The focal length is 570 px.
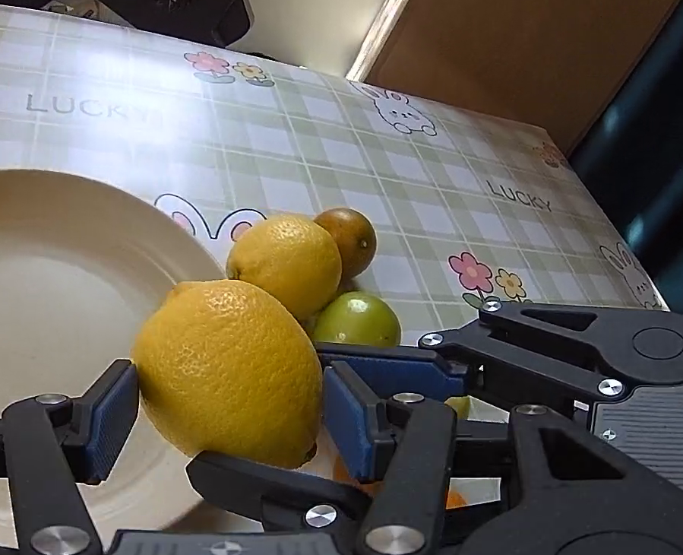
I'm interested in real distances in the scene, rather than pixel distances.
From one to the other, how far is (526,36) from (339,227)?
51.6 centimetres

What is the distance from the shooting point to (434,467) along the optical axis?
0.267 feet

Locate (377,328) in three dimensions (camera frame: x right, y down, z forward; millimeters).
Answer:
(18, 26, 284)

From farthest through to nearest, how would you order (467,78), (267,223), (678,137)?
1. (467,78)
2. (678,137)
3. (267,223)

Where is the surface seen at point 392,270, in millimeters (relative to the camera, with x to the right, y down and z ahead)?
(35, -5, 384)

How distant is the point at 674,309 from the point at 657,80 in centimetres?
29.0

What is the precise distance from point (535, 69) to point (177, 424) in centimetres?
71.6

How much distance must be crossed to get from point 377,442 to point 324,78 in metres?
0.481

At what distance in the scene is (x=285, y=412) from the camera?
5.69 inches

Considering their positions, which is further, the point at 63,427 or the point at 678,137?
the point at 678,137

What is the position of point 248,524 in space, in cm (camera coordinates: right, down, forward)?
(-3.7, 10.8, 22.9)

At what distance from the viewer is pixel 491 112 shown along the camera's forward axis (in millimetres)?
759

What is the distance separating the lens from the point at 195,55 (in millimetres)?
457

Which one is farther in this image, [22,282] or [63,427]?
[22,282]

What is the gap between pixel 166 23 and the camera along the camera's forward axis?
3.370 feet

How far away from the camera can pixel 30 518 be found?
0.059 m

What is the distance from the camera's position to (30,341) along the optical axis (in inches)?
8.88

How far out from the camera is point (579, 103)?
722mm

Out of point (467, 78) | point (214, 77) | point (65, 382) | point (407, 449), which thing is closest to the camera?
point (407, 449)

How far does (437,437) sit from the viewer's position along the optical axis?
0.092 metres

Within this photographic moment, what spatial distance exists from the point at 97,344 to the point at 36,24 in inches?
12.22

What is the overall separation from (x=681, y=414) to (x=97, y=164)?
1.061 feet

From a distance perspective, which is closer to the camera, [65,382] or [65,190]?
[65,382]
